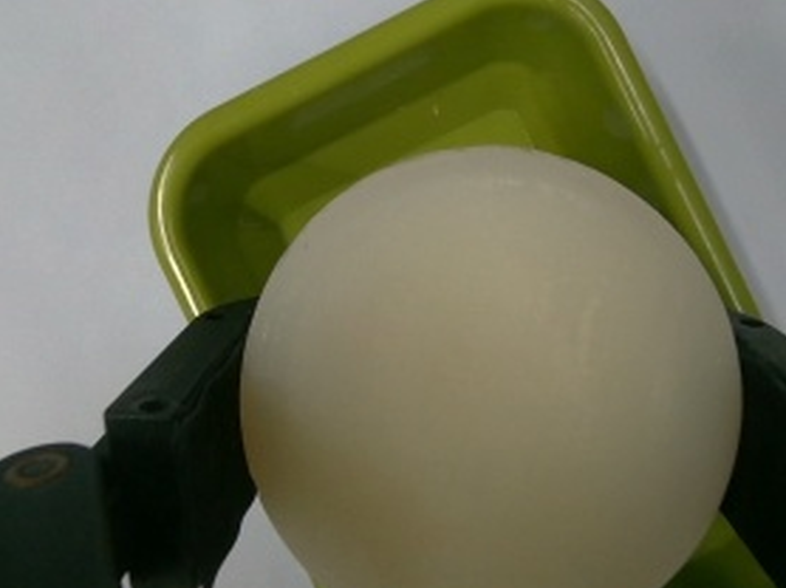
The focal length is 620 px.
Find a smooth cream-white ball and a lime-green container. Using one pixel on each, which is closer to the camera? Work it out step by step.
Smooth cream-white ball: at (493, 385), depth ≈ 6.8 cm
Lime-green container: at (501, 66), depth ≈ 12.4 cm
Compare the depths: 6.8 < 12.4
Answer: smooth cream-white ball
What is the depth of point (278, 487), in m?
0.076
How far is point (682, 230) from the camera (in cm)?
10.6
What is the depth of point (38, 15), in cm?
14.9
